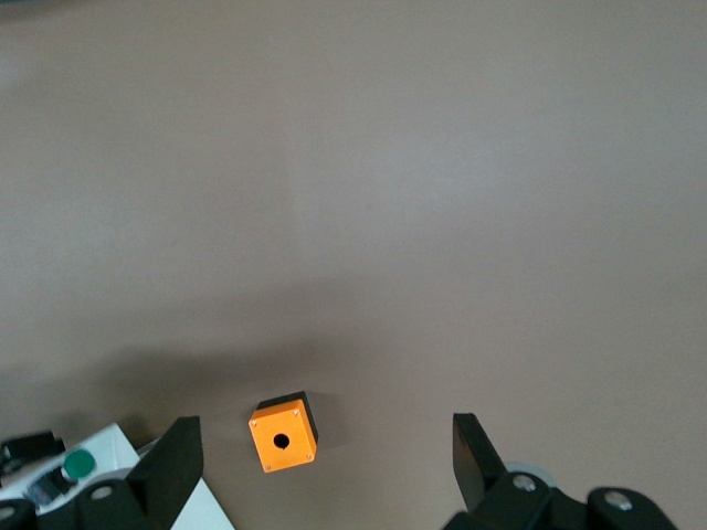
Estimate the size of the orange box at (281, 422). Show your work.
Real size ≈ 9.4 cm
Endpoints: (275, 399), (293, 466)
Size in pixels = √((293 - 275)² + (466 - 399)²) = 69 px
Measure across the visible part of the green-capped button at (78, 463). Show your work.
Real size ≈ 3.3 cm
Endpoints: (73, 452), (85, 476)
Size in pixels = √((85 - 73)² + (476 - 452)²) = 27 px
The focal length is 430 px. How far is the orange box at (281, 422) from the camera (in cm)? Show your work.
Distance from the camera = focal length × real size / size in pixels = 430 × 9.4 / 69 = 58.6 cm
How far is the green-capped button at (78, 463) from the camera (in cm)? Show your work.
Distance from the camera = focal length × real size / size in pixels = 430 × 3.3 / 27 = 52.6 cm
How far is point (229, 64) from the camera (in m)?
0.581
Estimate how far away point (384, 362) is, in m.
0.625
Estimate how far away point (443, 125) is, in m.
0.583
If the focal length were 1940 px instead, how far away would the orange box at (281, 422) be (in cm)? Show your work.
Distance from the camera = focal length × real size / size in pixels = 1940 × 9.4 / 69 = 264.3 cm
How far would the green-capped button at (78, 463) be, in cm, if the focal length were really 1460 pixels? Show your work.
Distance from the camera = focal length × real size / size in pixels = 1460 × 3.3 / 27 = 178.4 cm
